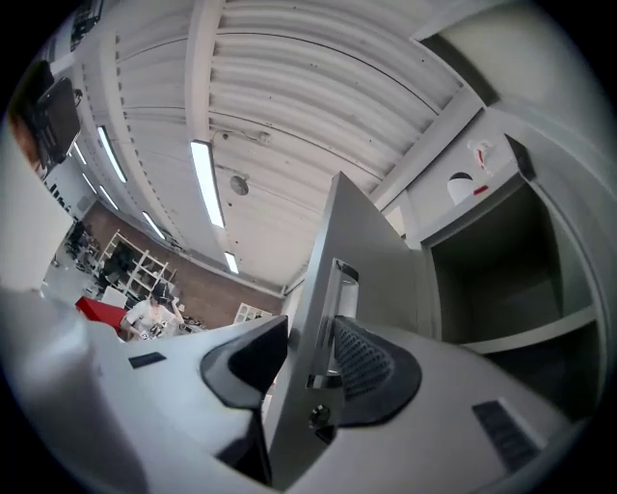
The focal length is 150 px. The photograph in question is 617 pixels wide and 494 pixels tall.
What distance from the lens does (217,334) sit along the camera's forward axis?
5.9cm

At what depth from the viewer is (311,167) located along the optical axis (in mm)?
1292

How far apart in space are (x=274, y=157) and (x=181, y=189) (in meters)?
1.973

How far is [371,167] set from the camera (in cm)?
114.9

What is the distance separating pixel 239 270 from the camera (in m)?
4.538

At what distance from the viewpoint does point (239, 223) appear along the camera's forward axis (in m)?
2.362

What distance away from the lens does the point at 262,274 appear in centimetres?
428.0

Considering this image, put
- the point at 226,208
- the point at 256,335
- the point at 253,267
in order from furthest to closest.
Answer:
1. the point at 253,267
2. the point at 226,208
3. the point at 256,335

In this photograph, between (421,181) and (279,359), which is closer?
(279,359)

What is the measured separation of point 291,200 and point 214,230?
82.76 inches

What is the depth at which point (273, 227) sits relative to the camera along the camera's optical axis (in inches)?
88.24

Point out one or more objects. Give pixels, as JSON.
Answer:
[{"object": "metal latch fitting", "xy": [339, 290]}]

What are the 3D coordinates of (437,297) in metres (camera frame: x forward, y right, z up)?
(0.204, 0.227, -0.092)

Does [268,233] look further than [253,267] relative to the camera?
No

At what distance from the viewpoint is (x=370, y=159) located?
3.621 ft

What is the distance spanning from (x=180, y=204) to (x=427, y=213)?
3687 millimetres

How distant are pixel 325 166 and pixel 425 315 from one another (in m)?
1.366

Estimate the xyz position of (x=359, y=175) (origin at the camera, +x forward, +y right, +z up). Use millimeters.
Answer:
(1241, 454, 666)
